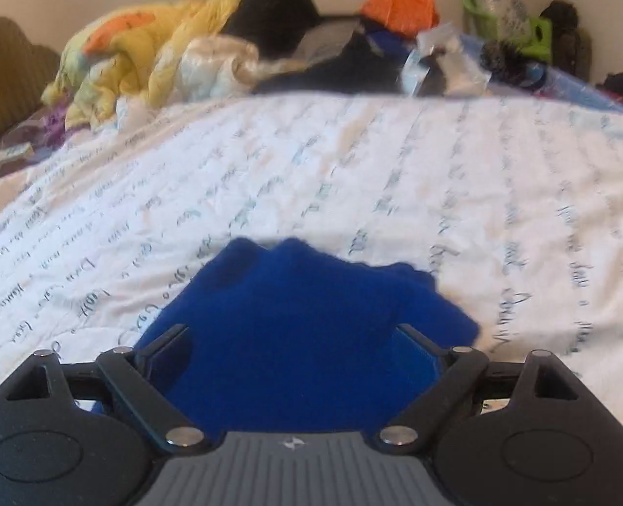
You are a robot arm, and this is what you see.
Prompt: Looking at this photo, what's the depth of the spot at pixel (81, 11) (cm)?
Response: Maybe 144.5 cm.

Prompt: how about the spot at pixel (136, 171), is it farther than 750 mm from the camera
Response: no

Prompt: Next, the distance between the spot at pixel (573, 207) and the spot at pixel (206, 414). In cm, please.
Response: Somewhere around 38.1 cm.

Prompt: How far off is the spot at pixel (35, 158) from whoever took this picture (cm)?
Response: Around 71.6 cm.

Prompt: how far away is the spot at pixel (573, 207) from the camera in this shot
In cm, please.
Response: Close to 30.8 cm.

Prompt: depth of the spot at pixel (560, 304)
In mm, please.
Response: Looks like 229 mm.

